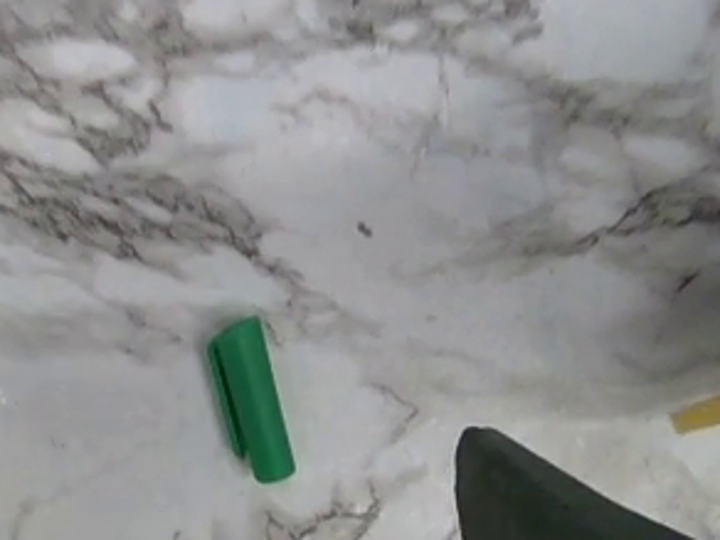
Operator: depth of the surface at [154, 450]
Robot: Around 23.9 cm.
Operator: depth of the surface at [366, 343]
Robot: Around 25.3 cm.
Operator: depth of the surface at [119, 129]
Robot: Around 23.1 cm.
